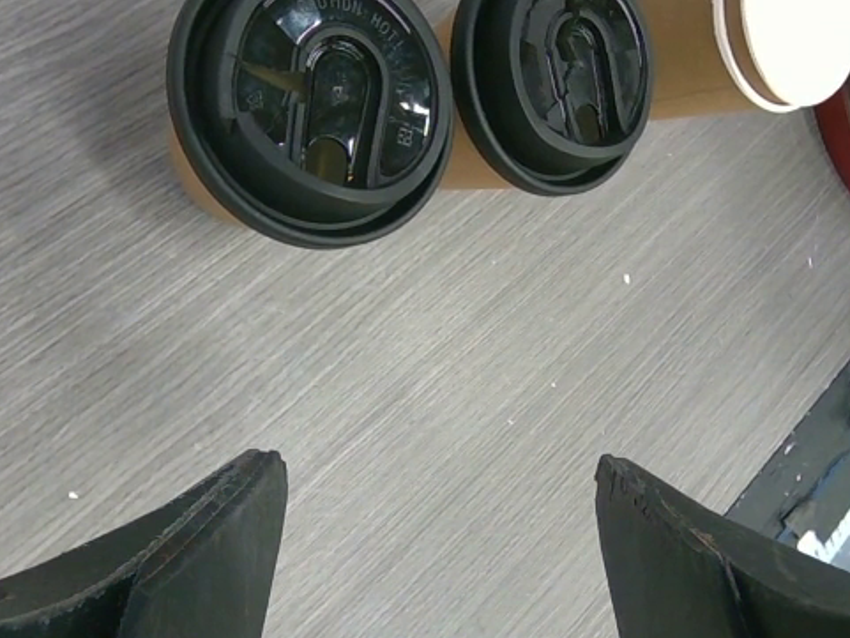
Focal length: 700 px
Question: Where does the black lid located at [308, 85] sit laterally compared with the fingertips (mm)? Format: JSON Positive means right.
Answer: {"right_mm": -37}

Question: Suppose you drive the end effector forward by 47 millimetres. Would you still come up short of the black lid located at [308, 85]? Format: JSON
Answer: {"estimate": true}

